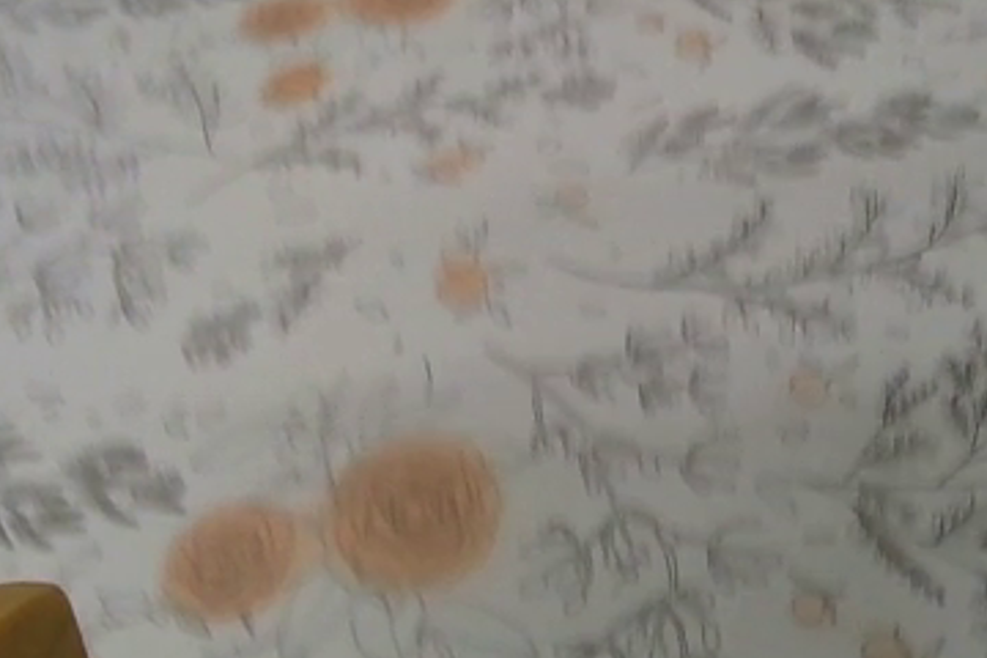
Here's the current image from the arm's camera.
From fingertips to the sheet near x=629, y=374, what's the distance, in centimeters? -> approx. 17 cm
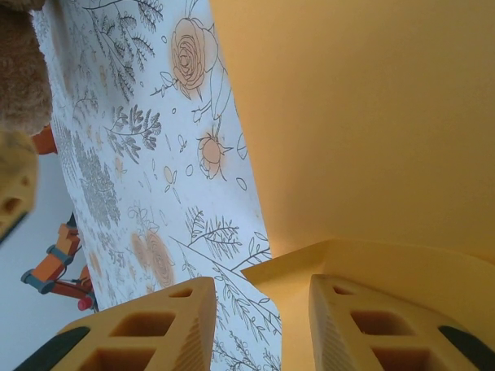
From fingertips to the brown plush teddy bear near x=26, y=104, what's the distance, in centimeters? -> approx. 27 cm
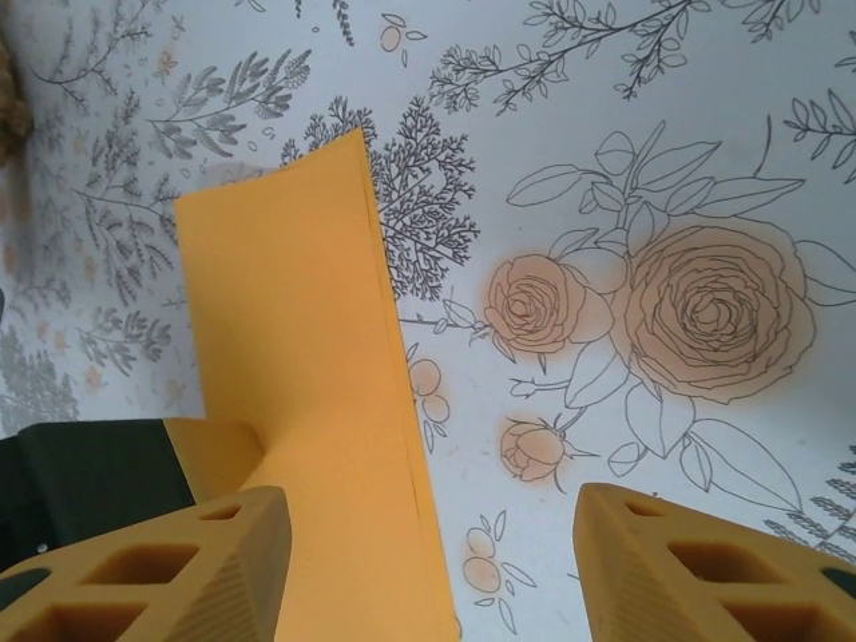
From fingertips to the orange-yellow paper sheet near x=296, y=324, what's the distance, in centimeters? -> approx. 11 cm
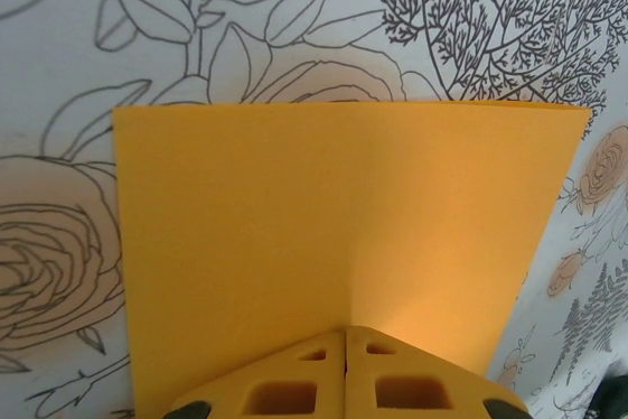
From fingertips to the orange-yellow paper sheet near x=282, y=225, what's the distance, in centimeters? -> approx. 4 cm
